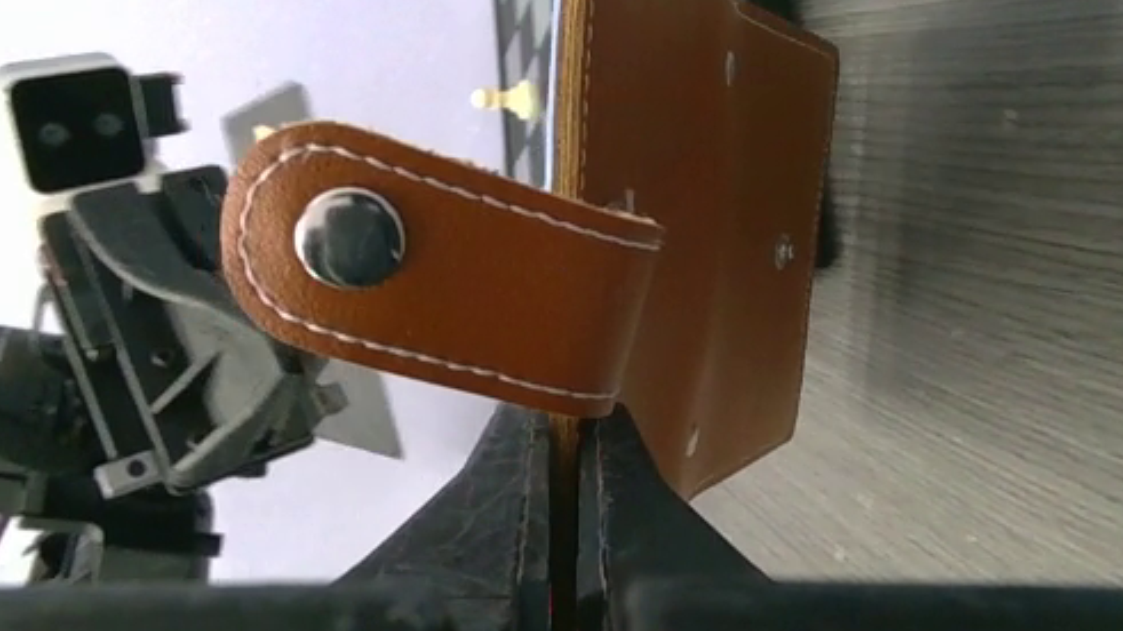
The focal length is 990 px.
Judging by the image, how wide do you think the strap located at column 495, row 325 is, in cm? About 2.2 cm, judging by the image.
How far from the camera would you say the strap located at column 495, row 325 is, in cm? 10.2 cm, roughly.
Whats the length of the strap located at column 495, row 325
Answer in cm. Looks like 4.3 cm.
